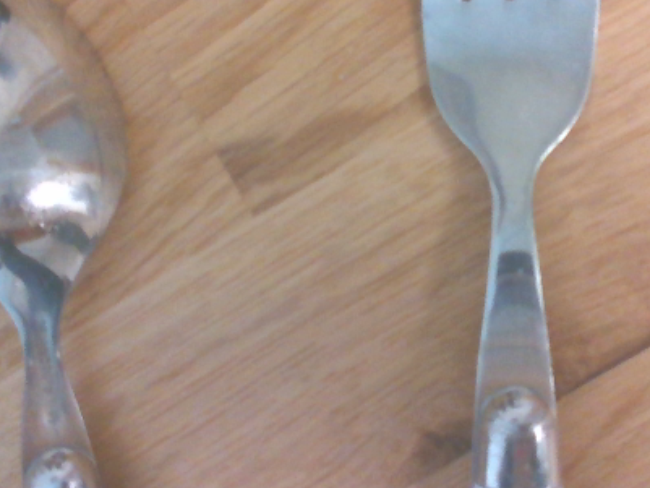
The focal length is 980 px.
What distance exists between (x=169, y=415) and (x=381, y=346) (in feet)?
0.118

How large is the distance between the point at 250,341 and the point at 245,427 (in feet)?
0.045

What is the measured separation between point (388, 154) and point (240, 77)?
2.7 cm

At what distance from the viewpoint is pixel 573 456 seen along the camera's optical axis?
15.3 centimetres

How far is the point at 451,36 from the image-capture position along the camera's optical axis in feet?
0.487

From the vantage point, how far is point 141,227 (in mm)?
160

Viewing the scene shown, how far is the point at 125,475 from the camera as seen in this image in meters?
0.162

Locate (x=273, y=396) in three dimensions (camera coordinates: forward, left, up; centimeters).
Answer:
(15.8, 0.8, -2.4)

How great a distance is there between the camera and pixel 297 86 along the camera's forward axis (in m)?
0.156

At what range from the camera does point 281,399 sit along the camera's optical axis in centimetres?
15.8

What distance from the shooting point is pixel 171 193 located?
159mm

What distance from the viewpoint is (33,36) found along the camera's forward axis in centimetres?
15.2

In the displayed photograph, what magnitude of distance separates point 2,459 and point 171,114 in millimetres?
62

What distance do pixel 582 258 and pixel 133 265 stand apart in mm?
71

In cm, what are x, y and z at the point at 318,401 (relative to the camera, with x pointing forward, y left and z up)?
(15.8, 0.1, -2.5)

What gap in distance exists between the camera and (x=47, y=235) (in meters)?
0.148

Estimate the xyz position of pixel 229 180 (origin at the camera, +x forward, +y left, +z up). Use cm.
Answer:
(15.8, 1.5, 1.0)

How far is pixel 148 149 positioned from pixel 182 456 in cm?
4.9
